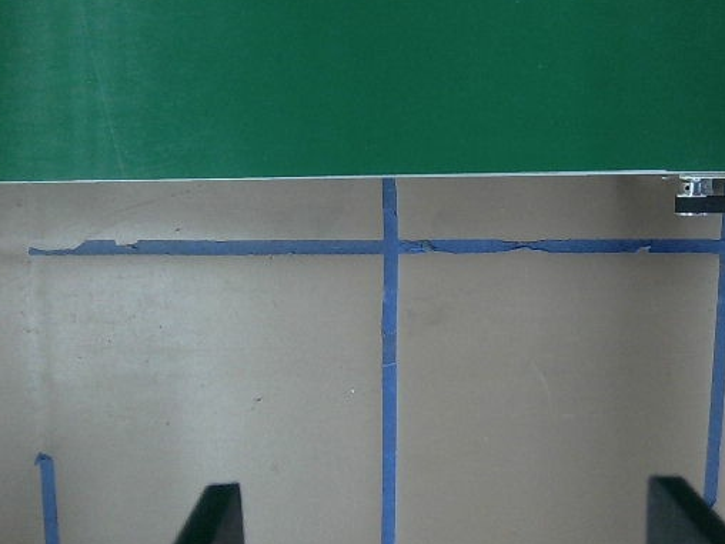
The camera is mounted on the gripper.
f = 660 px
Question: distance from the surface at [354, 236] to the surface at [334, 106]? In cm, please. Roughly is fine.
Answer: about 11 cm

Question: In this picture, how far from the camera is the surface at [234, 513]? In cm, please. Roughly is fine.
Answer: about 14 cm

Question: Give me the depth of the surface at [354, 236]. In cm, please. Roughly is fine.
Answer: about 46 cm

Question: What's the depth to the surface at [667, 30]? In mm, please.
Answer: about 366 mm

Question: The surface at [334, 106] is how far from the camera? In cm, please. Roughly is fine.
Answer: about 38 cm

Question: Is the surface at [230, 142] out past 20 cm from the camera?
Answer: yes

